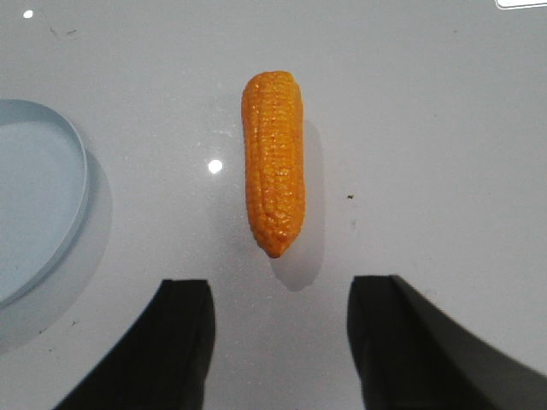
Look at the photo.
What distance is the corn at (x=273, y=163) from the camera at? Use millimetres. 270 mm
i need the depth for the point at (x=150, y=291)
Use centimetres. 28.8 cm
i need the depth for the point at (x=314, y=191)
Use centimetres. 30.5 cm
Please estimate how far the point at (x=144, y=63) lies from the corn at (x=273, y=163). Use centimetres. 18.8 cm
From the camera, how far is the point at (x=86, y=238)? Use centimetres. 31.1 cm
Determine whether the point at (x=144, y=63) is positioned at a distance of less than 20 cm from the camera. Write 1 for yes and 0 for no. 0
